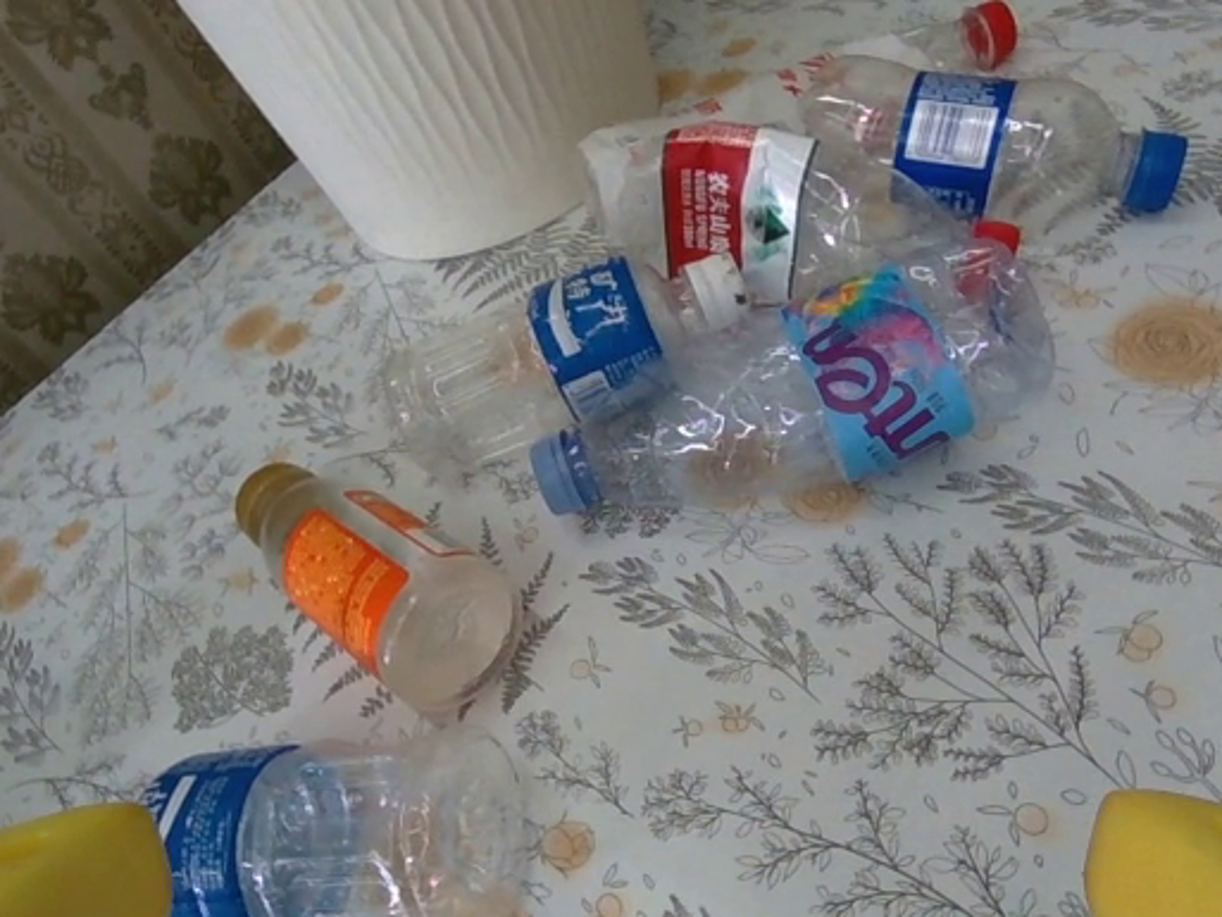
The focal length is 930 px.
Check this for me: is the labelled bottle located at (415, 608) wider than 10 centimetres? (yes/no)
no
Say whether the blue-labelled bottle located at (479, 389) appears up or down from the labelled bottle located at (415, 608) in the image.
up
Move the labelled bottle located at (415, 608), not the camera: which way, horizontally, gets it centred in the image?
right
